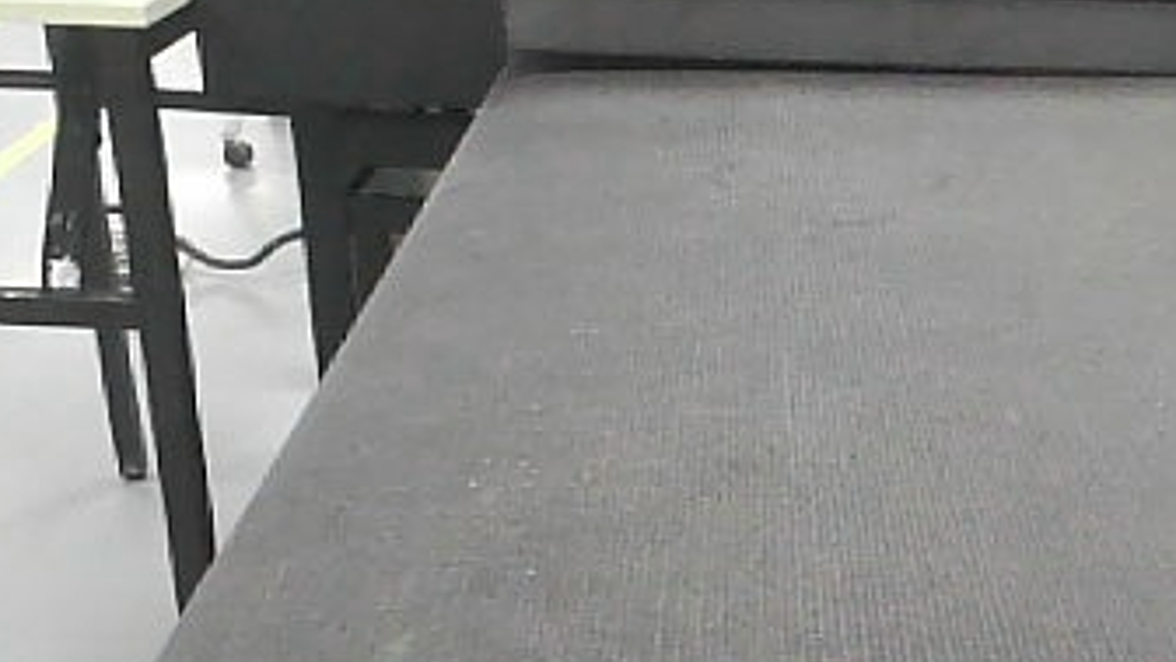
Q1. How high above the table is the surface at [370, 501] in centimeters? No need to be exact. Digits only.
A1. 0

